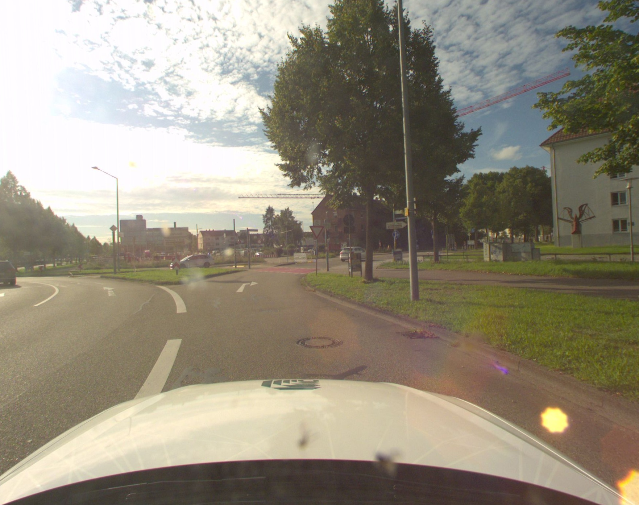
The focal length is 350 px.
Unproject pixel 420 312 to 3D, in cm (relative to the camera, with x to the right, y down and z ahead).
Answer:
(205, 123, 764)

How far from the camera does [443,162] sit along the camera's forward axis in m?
10.8

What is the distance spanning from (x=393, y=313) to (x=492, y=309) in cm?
195

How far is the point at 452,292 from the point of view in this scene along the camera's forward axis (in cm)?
1074

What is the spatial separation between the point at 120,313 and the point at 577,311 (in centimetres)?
1016

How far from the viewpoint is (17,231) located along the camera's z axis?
4624 cm

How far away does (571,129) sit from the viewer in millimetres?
5467

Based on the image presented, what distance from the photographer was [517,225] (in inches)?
2944

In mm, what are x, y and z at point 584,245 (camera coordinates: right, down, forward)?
(25844, -683, 37558)

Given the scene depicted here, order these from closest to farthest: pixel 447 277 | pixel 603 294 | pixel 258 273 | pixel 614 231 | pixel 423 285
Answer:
1. pixel 603 294
2. pixel 423 285
3. pixel 447 277
4. pixel 258 273
5. pixel 614 231

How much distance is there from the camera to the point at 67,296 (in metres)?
12.6

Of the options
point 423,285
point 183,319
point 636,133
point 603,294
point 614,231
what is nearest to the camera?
point 636,133

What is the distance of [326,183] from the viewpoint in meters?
17.1

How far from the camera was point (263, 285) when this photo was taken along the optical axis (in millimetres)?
15652

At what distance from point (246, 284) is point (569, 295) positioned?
1220cm

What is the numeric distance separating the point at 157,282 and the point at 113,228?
457 inches

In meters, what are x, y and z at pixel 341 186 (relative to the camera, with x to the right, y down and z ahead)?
(0.98, -3.16, 17.13)

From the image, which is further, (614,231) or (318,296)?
(614,231)

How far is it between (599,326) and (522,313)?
117 centimetres

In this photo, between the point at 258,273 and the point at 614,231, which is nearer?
the point at 258,273

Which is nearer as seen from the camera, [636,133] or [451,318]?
[636,133]

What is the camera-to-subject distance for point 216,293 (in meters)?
12.9

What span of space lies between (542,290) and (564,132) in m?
6.01
